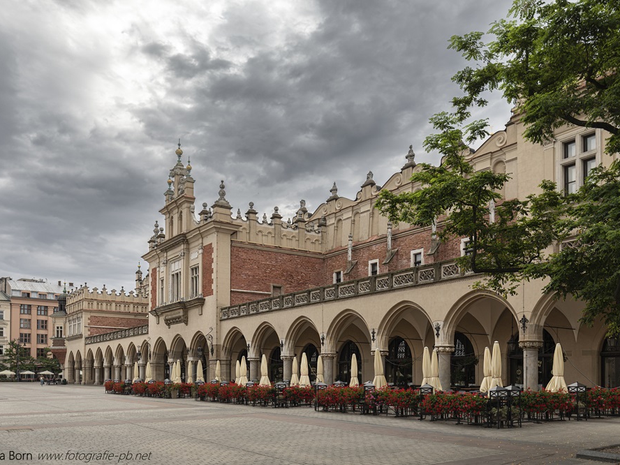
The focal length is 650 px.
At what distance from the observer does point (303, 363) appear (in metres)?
28.9

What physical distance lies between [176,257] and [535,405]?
110 feet

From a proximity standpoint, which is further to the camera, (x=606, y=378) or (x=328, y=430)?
(x=606, y=378)

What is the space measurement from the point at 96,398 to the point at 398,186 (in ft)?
67.3

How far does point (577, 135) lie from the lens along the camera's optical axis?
24534mm

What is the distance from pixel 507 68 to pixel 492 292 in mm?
11090

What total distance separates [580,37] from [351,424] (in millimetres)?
11824

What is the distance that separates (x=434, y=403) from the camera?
1890cm

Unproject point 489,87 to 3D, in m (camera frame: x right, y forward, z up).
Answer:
(4.19, 15.18, 3.38)

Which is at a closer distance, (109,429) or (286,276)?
(109,429)

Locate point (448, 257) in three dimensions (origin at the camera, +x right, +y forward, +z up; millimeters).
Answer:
(7196, 33829, -1323)

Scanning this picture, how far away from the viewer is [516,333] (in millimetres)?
28432

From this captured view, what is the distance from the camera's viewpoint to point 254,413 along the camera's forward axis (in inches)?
920

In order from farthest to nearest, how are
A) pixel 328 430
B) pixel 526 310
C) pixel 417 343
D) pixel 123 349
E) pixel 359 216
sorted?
pixel 123 349, pixel 359 216, pixel 417 343, pixel 526 310, pixel 328 430

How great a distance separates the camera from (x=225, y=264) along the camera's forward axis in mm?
41930

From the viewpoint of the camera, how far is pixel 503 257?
1525 centimetres

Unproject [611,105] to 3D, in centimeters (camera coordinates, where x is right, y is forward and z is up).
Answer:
(561, 1204, 237)

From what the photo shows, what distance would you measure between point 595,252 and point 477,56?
5541 mm

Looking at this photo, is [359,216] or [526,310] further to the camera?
[359,216]

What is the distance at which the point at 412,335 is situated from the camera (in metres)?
33.3

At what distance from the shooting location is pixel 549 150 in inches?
996

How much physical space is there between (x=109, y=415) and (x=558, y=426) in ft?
48.2

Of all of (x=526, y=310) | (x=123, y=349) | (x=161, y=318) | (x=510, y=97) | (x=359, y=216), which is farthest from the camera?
(x=123, y=349)
